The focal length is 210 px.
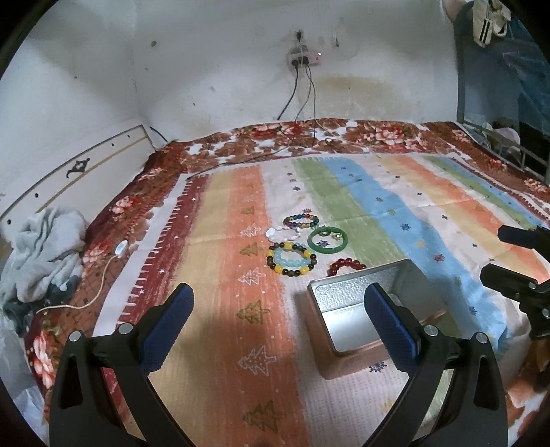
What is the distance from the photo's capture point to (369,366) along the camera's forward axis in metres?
0.185

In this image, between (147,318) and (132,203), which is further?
(132,203)

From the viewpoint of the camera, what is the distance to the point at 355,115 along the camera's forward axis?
1.050 metres

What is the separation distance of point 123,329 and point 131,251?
16.45 inches

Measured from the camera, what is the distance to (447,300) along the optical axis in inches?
8.98

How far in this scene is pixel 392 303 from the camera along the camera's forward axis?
0.085 m

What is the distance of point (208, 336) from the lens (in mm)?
232

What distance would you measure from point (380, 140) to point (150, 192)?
105.2cm

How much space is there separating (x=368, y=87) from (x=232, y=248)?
1.189 m

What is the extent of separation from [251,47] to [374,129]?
31.08 inches

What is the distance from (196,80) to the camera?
891mm

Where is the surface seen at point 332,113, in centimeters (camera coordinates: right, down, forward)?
(30.5, -64.3, 104.9)

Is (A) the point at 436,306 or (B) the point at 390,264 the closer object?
(A) the point at 436,306

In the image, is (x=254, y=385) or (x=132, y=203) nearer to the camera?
(x=254, y=385)

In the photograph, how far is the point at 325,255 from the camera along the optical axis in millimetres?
354

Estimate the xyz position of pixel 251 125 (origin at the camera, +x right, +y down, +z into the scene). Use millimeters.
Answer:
(-148, -563, 1068)

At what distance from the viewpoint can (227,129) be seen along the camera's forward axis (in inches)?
42.36
